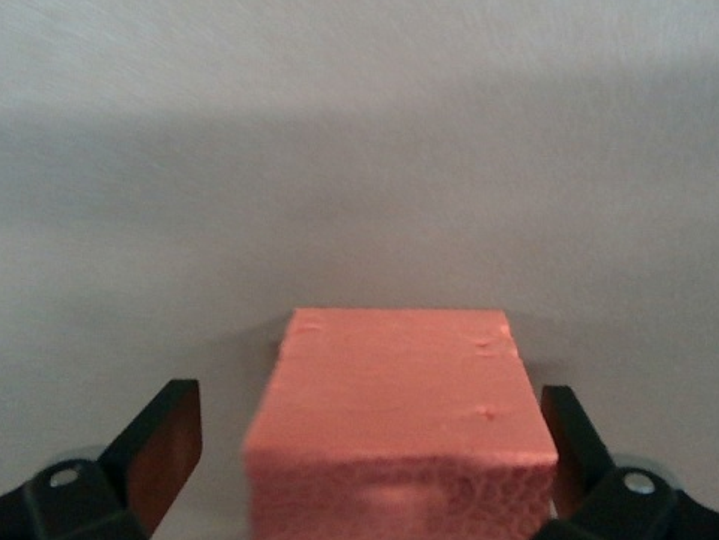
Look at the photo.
how far r the fingers from the red block at x=401, y=422
Round it. Reply in plain English.
About 2 in from the red block at x=401, y=422.
